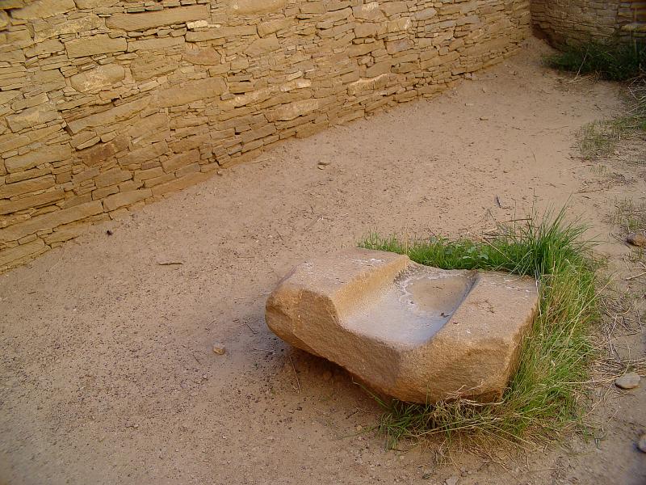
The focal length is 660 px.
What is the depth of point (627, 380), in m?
3.158
